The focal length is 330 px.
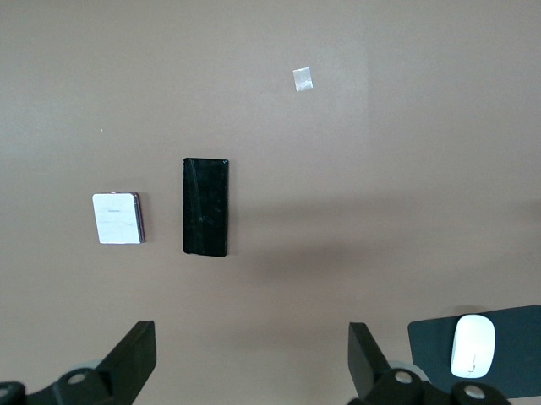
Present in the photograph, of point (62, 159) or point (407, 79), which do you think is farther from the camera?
point (62, 159)

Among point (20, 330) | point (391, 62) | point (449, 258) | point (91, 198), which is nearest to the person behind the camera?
point (391, 62)

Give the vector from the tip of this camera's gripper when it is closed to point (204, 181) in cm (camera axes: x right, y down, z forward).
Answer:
(-9.7, -10.1, 35.3)

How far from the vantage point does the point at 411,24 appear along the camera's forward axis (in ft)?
1.47

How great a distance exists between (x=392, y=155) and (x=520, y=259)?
10.09 inches

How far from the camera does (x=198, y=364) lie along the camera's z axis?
0.60m

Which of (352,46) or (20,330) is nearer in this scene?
(352,46)

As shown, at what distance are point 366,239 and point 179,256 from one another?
31.0 cm

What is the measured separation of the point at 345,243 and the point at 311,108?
0.706 ft

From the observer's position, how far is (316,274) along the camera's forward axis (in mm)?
537

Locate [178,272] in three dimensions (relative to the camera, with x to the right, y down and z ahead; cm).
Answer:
(-16.2, 11.5, 56.2)

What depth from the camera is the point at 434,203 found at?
49.4cm

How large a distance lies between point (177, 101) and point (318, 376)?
521mm

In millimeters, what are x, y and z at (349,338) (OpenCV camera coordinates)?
(35, 60, 148)

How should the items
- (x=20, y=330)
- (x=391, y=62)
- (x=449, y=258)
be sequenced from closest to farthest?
1. (x=391, y=62)
2. (x=449, y=258)
3. (x=20, y=330)

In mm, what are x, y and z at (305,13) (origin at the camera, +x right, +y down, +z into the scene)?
(46, -270, 457)

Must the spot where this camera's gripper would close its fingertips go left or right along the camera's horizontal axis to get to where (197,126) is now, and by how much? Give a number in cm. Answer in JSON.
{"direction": "left", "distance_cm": 10.7}

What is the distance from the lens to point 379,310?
0.54 meters

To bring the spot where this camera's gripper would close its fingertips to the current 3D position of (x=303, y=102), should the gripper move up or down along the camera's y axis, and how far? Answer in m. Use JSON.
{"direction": "up", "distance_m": 0.215}

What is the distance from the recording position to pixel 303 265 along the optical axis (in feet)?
1.76

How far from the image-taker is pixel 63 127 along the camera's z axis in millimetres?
528

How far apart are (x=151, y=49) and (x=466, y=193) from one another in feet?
1.70

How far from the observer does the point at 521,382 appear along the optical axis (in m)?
0.54

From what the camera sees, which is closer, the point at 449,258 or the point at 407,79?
the point at 407,79

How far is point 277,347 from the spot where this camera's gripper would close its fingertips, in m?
0.45

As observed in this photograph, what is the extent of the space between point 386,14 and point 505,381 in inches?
23.98

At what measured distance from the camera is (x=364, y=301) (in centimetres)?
53.8
